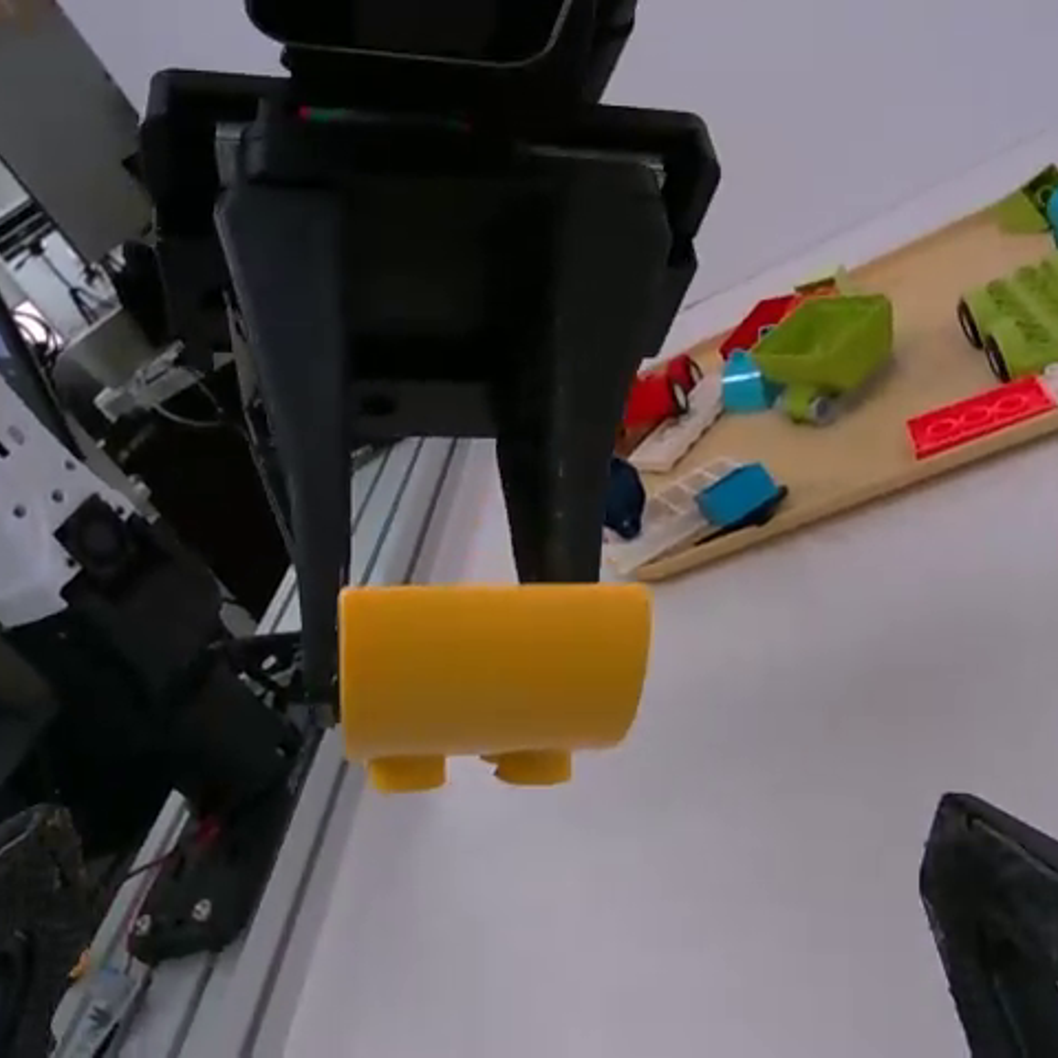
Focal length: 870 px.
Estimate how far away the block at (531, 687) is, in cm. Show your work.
True size ~ 3.1 cm
Edge pixels: (340, 689), (642, 686)
Apparent size = sqrt((642 - 340)**2 + (689 - 686)**2) = 302 px
Distance from the camera = focal length * true size / apparent size = 870 * 3.1 / 302 = 8.9 cm
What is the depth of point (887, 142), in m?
0.679
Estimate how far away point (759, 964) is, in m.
0.295
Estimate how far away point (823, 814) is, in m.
0.326
